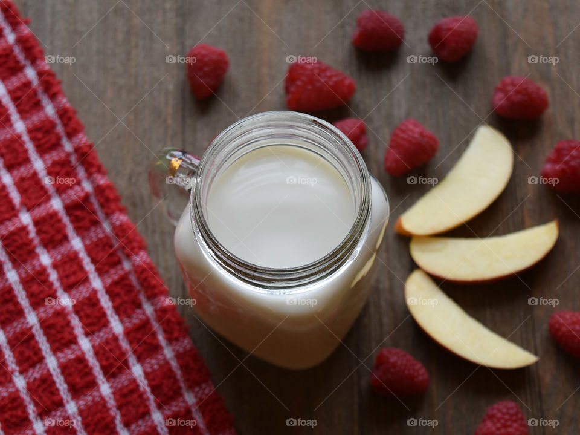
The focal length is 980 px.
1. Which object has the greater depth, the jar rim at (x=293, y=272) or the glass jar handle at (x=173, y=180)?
the glass jar handle
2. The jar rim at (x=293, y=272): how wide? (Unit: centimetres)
6.8 cm
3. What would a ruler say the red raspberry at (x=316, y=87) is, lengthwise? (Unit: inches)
1.4 in
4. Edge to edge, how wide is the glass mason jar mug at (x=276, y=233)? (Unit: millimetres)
87 mm
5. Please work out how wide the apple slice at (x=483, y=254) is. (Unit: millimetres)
20 mm
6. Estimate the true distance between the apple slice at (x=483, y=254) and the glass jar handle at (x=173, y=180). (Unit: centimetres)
15.4 cm
